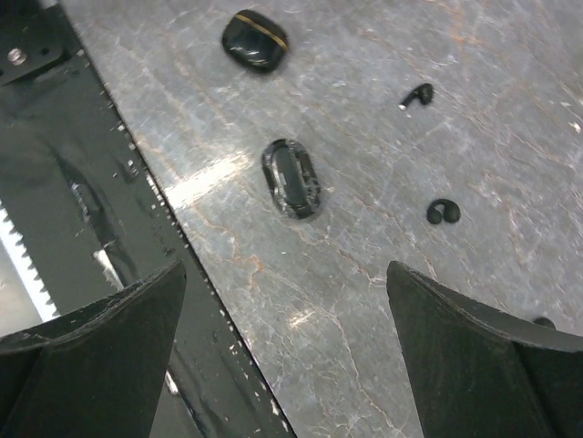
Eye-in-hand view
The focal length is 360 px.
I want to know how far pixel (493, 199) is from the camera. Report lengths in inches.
Approx. 12.2 inches
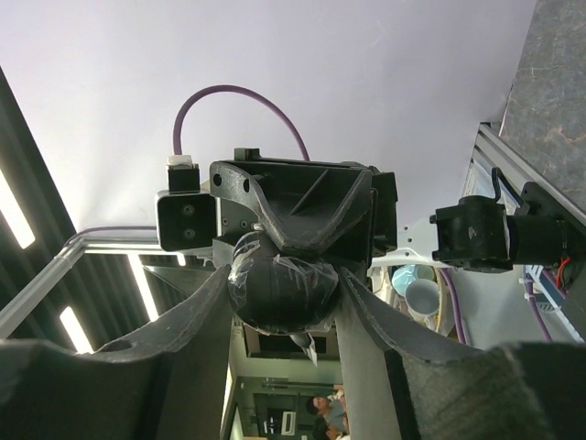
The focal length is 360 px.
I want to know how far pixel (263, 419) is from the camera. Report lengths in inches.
Approx. 174.8 inches
